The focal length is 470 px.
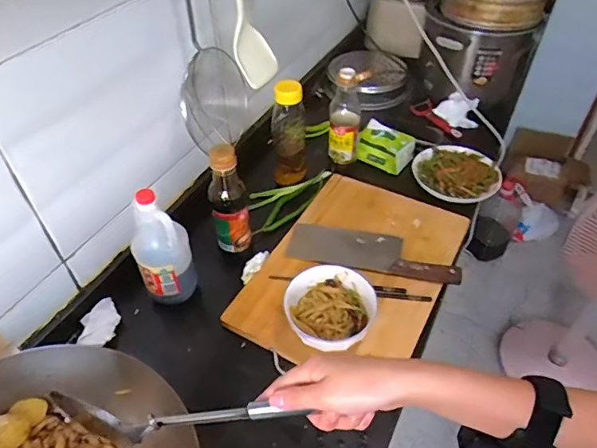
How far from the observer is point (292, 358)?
0.717 m

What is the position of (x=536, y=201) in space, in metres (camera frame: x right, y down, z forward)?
(0.881, -0.084, 1.732)

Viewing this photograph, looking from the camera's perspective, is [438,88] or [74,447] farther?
[438,88]

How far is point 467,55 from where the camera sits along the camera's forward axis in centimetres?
102.1

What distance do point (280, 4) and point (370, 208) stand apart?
2.005 ft

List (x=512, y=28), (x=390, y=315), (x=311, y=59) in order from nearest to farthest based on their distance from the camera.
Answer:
(x=390, y=315) → (x=512, y=28) → (x=311, y=59)

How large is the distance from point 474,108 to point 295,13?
0.509 metres

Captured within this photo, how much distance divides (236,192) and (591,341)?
1389 millimetres

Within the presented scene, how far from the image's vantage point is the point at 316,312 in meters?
0.707

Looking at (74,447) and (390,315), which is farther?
(390,315)

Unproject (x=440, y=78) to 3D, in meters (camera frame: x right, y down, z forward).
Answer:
(0.328, -0.336, 1.079)

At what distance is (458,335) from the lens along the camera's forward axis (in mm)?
1567

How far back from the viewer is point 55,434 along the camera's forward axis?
0.565 meters

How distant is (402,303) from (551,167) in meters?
1.280

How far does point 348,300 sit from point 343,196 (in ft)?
0.967

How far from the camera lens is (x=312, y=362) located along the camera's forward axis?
1.369 feet

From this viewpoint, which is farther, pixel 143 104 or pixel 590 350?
pixel 590 350

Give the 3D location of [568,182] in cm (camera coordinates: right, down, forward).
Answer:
(102.4, -15.8, 176.8)

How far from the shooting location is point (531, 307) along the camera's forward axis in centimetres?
168.5

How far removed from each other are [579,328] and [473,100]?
988 millimetres

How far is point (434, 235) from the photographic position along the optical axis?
0.907 meters

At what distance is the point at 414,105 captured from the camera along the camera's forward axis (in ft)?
3.750

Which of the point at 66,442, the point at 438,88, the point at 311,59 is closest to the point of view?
the point at 66,442
